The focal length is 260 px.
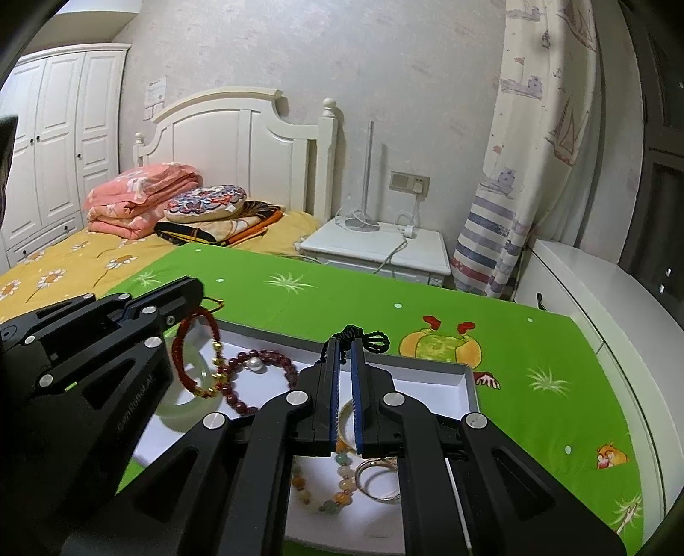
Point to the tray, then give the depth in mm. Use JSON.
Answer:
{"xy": [467, 378], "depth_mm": 216}

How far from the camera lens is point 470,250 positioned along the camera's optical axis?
83.7 centimetres

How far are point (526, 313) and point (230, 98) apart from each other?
1506 mm

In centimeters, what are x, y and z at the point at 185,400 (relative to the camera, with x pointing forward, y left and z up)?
(19.5, 14.6, -10.9)

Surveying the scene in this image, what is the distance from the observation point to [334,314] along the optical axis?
337mm

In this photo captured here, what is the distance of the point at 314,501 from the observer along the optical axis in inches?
5.36

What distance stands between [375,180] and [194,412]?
115.0 cm

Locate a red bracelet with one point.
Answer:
[190,363]

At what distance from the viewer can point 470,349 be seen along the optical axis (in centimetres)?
28.7

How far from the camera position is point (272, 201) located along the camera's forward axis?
1276 millimetres

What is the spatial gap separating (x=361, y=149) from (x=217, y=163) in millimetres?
799

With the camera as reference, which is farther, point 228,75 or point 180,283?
point 228,75

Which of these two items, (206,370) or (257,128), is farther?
(257,128)

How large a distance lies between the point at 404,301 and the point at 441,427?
309 mm

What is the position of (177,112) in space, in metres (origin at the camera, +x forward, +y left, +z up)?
(1.117, 1.014, 1.038)

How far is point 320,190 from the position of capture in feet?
3.861

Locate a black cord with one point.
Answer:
(367, 339)

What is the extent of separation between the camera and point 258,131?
1.108m

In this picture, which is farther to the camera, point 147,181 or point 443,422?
point 147,181

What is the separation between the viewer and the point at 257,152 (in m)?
1.167
